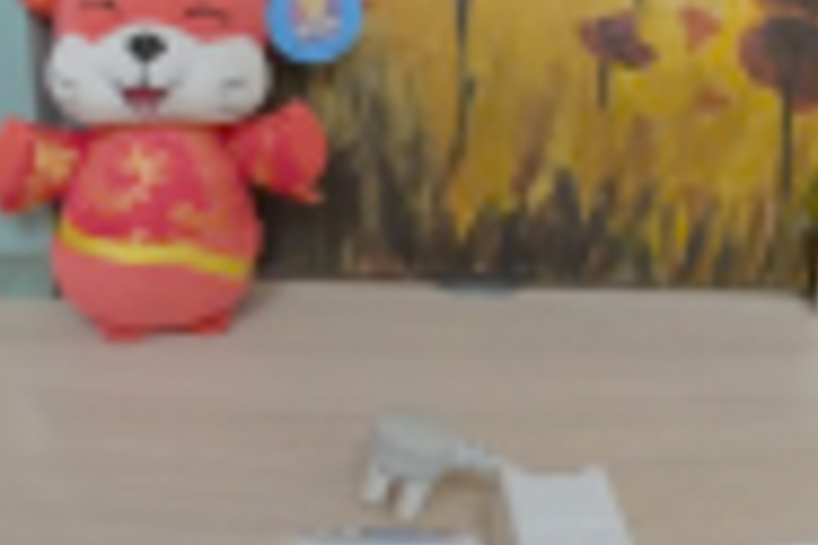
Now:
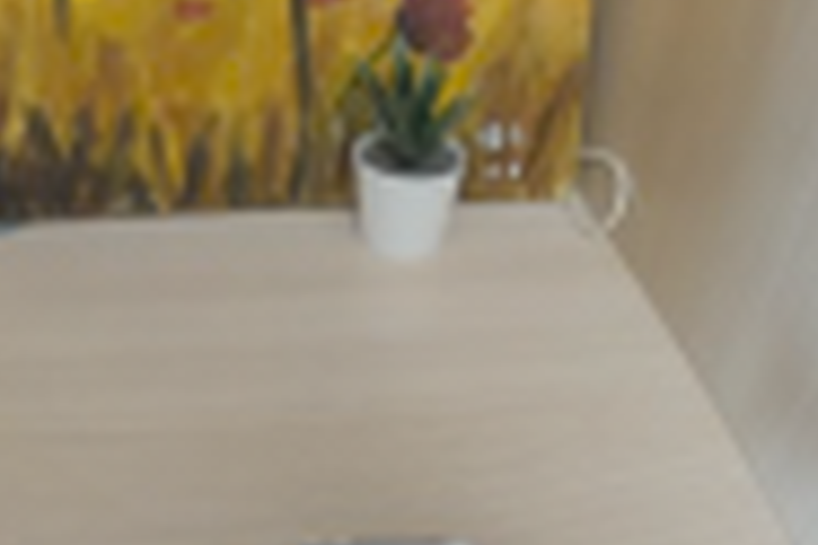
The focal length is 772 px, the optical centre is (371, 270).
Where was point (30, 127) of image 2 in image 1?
[557, 189]
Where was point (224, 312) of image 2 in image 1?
[757, 366]
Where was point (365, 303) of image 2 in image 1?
out of view
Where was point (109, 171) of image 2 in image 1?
[623, 241]
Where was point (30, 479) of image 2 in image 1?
[688, 496]
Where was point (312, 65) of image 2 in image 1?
[792, 164]
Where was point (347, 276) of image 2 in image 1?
out of view
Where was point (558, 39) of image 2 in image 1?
out of view
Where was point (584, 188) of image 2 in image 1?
out of view
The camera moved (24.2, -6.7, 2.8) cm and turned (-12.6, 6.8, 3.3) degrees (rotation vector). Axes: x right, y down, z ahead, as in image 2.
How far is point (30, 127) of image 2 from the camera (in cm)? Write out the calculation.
Match in image 1: (557, 189)
Lens distortion: too large to triangulate
Estimated depth ≈ 39.9 cm
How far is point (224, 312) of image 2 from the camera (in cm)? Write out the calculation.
Match in image 1: (757, 366)
Lens distortion: too large to triangulate
Estimated depth ≈ 38.4 cm
